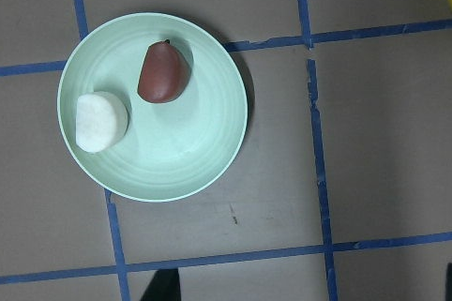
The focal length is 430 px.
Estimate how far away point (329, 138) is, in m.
0.48
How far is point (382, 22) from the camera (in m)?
0.47
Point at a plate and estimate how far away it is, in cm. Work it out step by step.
Pixel: (181, 143)
Endpoints: (57, 107), (247, 107)
Span in the image = 247 - 57 = 190 px
Physical span ~ 19.9 cm
Distance from the camera = focal length * physical span / span in the image = 430 * 19.9 / 190 = 45.0 cm
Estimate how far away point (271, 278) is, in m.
0.51
